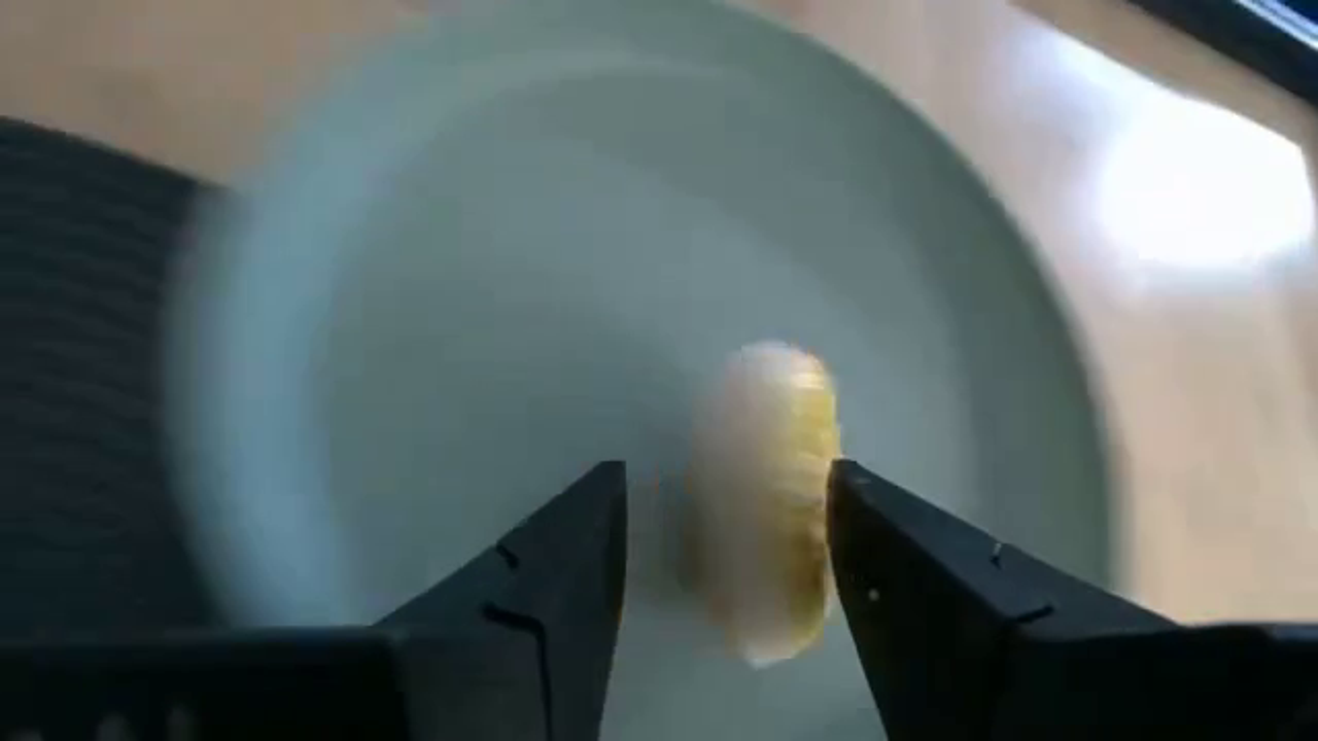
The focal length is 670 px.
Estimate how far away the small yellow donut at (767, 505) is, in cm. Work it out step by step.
Actual size ≈ 5.2 cm
Edges: (754, 665), (769, 343)
Size in the image = √((769 − 754)² + (665 − 343)²) = 322 px
Depth = focal length × actual size / size in the image = 670 × 5.2 / 322 = 10.8 cm
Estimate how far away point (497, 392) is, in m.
0.126
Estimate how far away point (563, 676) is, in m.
0.067
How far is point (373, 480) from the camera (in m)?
0.110
